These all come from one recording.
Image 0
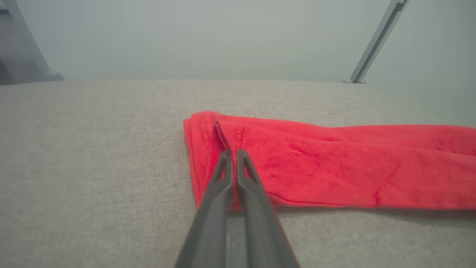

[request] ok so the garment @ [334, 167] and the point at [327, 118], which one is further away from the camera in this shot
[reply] The point at [327, 118].
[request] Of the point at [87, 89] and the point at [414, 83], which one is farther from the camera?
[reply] The point at [414, 83] is farther.
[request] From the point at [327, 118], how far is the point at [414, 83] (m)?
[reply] Looks like 0.78 m.
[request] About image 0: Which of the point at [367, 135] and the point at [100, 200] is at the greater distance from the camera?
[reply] Looks like the point at [367, 135].
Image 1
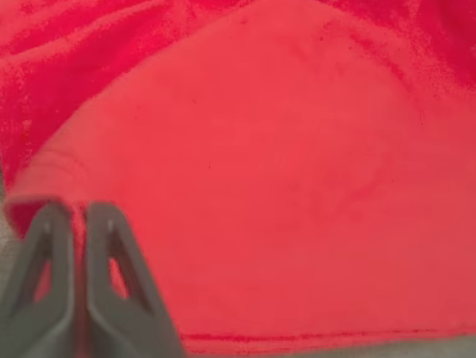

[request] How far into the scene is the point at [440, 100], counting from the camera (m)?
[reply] Close to 0.32 m.
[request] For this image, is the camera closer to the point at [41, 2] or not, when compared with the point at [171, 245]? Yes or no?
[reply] No.
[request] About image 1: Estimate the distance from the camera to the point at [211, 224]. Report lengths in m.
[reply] 0.20 m, roughly.
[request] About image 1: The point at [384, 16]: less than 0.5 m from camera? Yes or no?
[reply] Yes.
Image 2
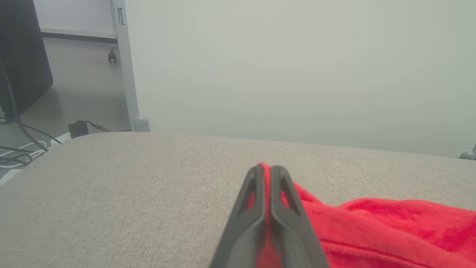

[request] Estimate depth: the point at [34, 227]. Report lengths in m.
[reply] 0.27 m from the camera.
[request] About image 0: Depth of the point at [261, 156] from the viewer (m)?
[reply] About 0.12 m from the camera.
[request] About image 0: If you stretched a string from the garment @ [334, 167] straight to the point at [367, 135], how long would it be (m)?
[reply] Just about 0.06 m.
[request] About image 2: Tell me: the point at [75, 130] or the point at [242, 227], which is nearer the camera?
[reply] Going with the point at [242, 227].
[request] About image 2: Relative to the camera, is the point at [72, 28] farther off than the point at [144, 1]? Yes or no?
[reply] Yes.
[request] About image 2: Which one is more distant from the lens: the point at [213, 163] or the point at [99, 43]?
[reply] The point at [99, 43], by depth.
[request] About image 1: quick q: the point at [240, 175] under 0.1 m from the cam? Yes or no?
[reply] No.
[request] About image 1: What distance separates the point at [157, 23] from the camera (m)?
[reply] It's about 0.27 m away.
